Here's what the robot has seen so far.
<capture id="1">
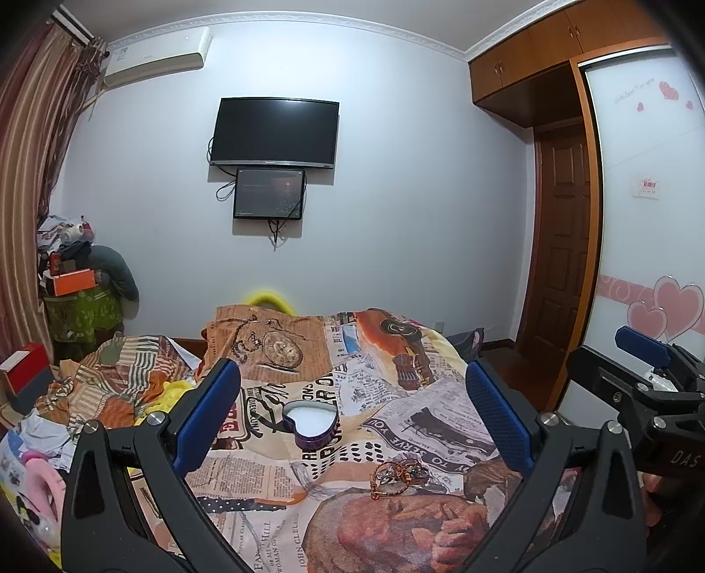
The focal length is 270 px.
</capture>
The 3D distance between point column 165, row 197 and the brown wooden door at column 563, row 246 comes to 2.76 meters.
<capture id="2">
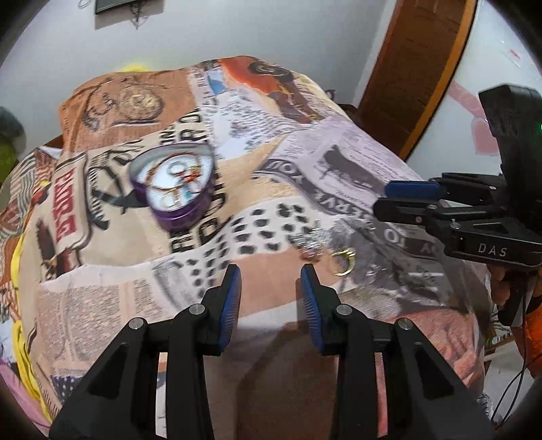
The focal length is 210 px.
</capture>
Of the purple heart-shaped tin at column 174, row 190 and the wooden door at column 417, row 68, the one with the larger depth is the wooden door.
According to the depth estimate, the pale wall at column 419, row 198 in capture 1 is 1.70 meters from the camera.
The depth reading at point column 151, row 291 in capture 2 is 0.14 meters.
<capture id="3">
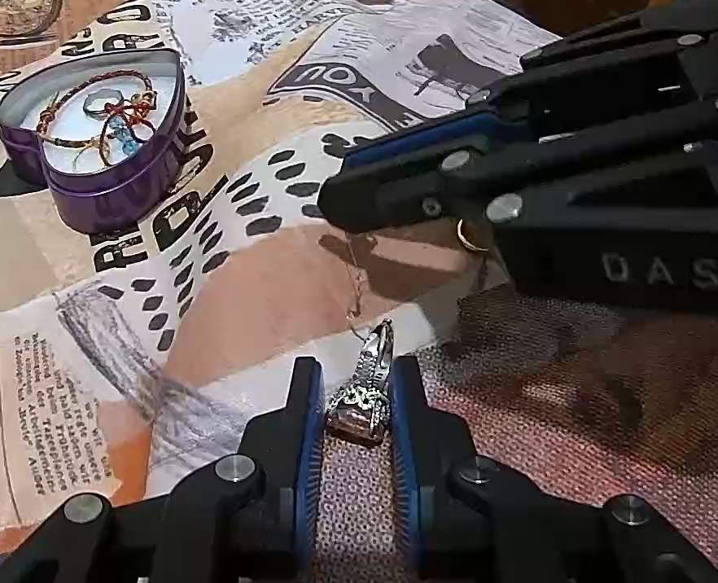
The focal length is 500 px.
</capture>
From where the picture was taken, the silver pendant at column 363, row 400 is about 0.12 meters away.
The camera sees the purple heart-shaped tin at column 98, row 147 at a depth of 0.19 meters.
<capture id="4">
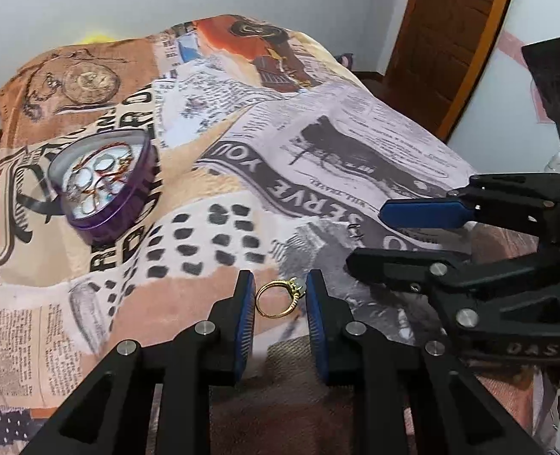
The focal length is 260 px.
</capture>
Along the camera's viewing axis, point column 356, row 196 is 0.17 meters out.
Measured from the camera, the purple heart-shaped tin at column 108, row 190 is 0.16 meters away.
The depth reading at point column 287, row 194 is 0.17 meters.
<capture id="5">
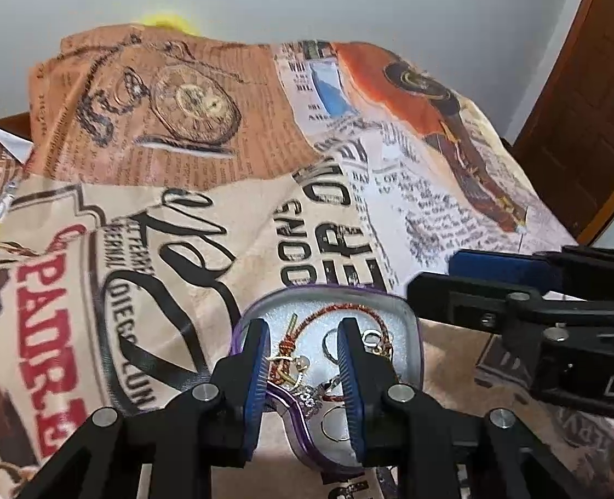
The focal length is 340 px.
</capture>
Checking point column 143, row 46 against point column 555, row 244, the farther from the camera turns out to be point column 143, row 46.
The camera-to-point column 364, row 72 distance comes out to 0.57 meters.
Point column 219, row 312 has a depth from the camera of 0.18 meters.
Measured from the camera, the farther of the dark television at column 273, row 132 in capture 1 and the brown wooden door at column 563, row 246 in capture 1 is the brown wooden door.
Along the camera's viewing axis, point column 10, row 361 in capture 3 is 0.15 meters out.
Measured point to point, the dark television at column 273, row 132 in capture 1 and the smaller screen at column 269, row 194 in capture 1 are 0.38 meters apart.
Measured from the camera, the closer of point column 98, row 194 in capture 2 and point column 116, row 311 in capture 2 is point column 116, row 311 in capture 2.
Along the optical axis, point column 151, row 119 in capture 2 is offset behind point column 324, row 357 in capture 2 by 0.29 meters.
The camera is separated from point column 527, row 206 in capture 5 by 0.37 meters.
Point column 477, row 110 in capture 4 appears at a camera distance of 0.83 meters.
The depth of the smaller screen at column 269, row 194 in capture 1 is 1.40 meters.
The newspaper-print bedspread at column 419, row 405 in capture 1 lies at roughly 0.48 meters from the camera.
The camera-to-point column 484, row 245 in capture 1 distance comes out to 1.91 meters.
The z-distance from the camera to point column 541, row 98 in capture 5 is 1.54 meters.
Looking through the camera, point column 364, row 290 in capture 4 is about 0.12 meters away.
